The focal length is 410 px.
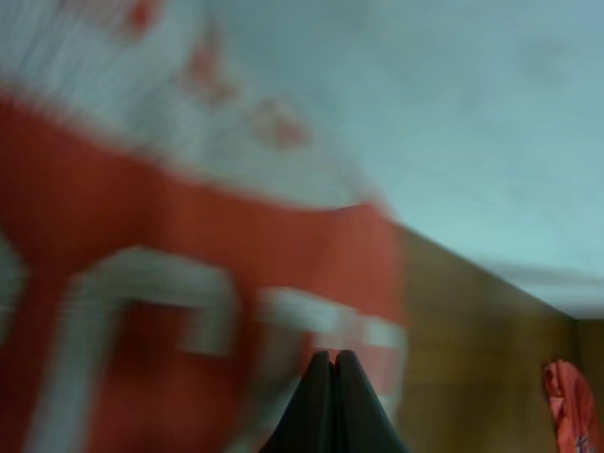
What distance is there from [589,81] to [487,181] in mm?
121

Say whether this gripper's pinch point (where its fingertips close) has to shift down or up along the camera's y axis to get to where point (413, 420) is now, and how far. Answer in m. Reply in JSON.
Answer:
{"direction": "down", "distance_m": 0.146}

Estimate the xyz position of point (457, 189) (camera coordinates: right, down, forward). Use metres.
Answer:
(0.126, -0.030, 0.320)

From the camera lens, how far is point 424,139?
0.838 ft

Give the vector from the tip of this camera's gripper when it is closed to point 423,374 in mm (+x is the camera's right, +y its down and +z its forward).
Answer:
(113, 113, 300)

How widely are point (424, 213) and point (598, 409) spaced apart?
931mm

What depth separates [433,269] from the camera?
44.3 cm

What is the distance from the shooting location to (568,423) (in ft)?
2.326

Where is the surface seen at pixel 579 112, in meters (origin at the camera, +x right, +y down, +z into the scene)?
(0.152, -0.063, 0.210)

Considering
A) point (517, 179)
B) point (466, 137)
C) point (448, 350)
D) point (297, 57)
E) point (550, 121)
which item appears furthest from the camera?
point (448, 350)

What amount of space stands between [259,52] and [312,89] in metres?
0.036

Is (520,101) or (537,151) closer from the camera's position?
(520,101)

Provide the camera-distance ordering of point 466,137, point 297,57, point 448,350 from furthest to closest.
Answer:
point 448,350 > point 466,137 > point 297,57

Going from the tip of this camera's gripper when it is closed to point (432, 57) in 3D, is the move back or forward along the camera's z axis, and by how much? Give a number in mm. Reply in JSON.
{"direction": "forward", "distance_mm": 91}

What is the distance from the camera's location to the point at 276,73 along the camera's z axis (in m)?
0.206

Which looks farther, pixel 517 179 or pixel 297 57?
pixel 517 179

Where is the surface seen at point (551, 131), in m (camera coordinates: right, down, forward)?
(0.148, -0.057, 0.229)

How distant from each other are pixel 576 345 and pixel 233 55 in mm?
1089

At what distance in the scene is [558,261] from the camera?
49.4cm

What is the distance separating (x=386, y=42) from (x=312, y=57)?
36 mm

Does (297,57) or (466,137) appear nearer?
(297,57)

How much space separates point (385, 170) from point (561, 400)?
0.691m

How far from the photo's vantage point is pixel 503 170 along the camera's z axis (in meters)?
0.281

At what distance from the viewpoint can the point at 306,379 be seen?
0.078 m

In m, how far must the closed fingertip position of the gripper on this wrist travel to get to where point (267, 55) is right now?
0.155

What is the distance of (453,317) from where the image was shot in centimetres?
46.1

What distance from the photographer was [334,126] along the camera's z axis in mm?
249
